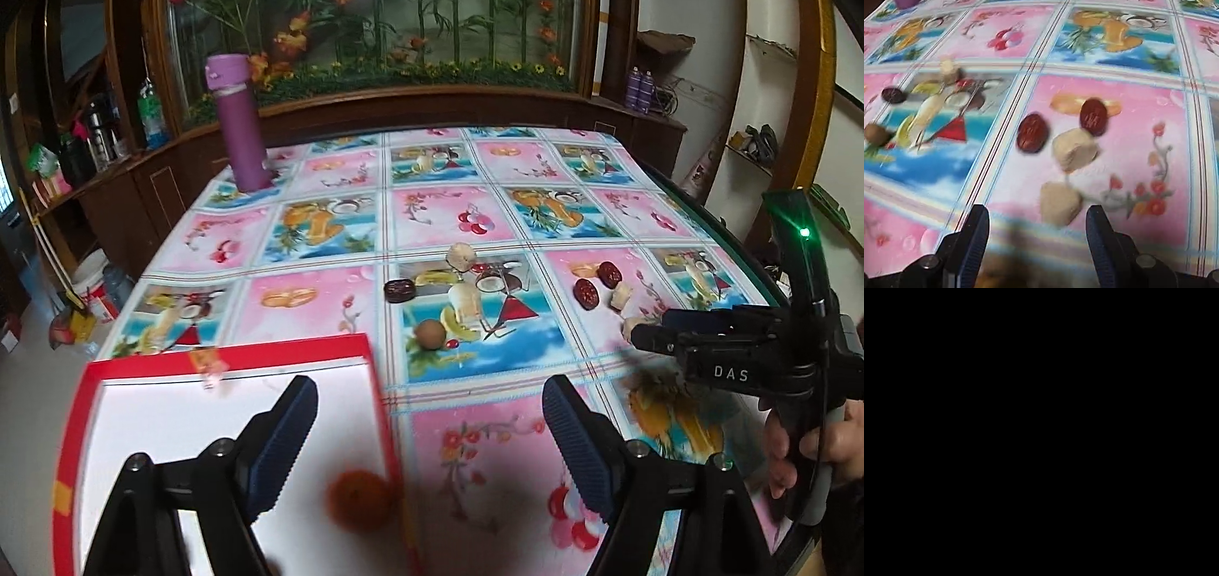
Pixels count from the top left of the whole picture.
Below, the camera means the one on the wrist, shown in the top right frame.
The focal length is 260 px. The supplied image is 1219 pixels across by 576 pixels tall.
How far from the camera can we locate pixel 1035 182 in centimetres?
16.5

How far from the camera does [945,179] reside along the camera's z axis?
0.18 meters

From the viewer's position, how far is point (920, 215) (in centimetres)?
16.0

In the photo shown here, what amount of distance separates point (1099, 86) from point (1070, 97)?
2.7cm

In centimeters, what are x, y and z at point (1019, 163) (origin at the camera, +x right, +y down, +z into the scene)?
(-1.4, 1.3, 17.6)

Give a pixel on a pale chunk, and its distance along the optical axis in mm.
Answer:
(1060, 202), 146 mm

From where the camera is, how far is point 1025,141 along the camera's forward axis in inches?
6.84

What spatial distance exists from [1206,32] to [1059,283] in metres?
0.30

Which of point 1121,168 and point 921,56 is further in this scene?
point 921,56

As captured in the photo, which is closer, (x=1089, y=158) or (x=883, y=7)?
(x=1089, y=158)

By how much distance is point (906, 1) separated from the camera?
43.1 centimetres

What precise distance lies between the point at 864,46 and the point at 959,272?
465 mm

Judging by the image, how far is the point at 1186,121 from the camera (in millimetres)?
175

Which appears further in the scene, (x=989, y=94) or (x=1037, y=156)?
(x=989, y=94)

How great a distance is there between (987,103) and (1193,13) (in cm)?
28.6

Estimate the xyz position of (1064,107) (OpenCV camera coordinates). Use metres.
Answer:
(0.018, -0.028, 0.199)

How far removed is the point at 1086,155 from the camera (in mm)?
159

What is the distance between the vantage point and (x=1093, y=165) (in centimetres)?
16.7
